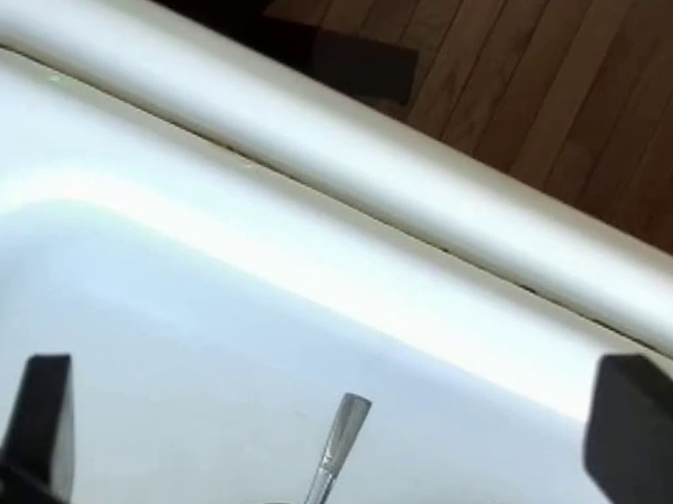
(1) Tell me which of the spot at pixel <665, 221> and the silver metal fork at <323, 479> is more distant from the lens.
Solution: The spot at pixel <665, 221>
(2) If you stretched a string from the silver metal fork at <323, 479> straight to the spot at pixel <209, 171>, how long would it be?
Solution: About 31.3 cm
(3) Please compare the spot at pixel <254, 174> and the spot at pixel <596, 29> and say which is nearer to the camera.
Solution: The spot at pixel <254, 174>
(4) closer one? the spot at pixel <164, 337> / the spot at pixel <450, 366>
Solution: The spot at pixel <450, 366>
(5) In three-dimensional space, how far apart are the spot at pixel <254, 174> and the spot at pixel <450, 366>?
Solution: About 13.3 cm
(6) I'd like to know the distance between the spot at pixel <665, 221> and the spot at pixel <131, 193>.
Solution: About 130.8 cm
